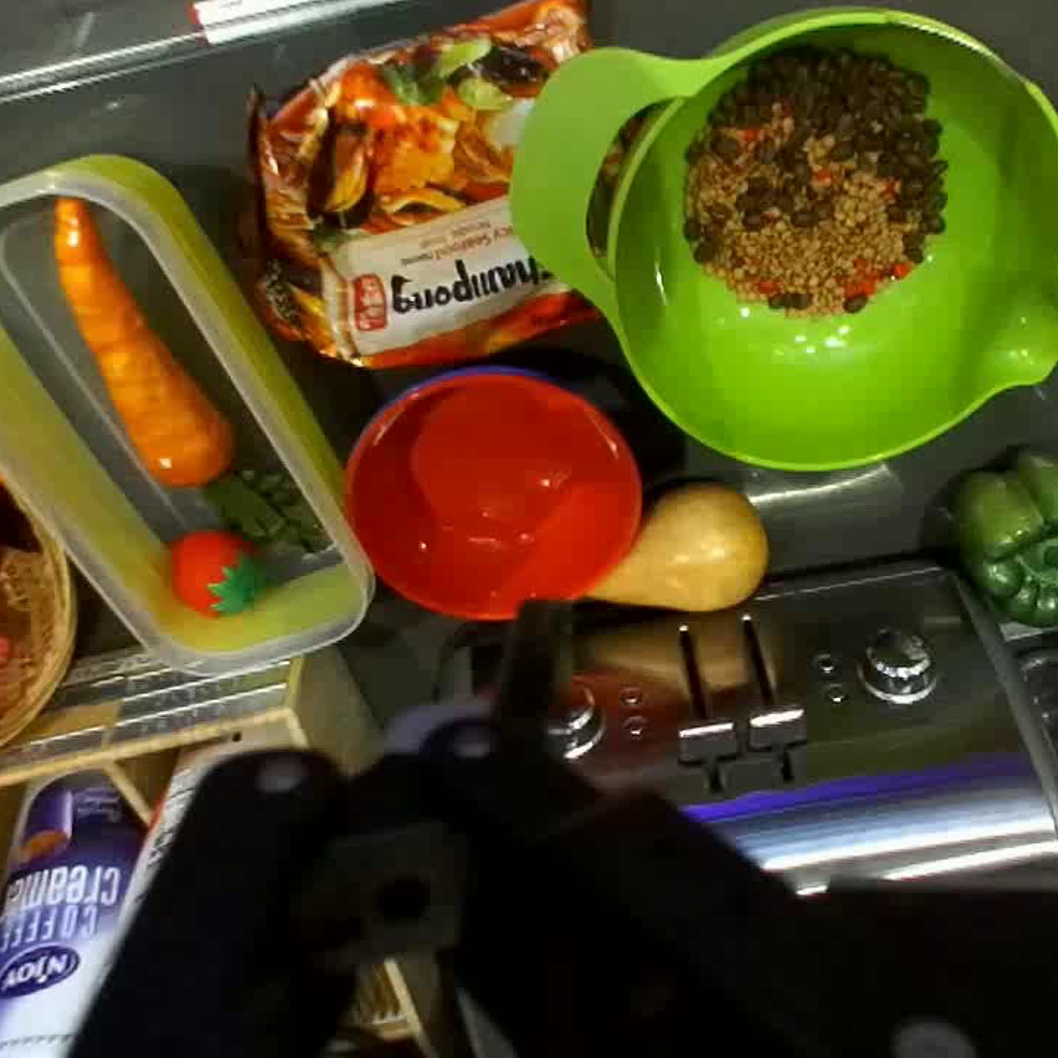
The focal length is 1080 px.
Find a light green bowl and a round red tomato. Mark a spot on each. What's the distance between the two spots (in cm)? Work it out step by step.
Light green bowl: pixel (813, 396), depth ~ 51.1 cm
Round red tomato: pixel (204, 569), depth ~ 52.2 cm
Difference in the image plane ~ 30.5 cm
Depth difference = 52.2 - 51.1 = 1.1 cm
Straight-line distance = sqrt(difference in the image plane**2 + depth difference**2) = sqrt(30.5**2 + 1.1**2) = 30.5 cm
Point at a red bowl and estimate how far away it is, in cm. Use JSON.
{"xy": [490, 479], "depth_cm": 54.8}
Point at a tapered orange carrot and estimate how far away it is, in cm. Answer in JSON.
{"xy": [144, 368], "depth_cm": 46.3}
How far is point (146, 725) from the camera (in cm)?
53.1
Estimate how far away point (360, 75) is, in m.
0.41
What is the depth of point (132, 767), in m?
0.54
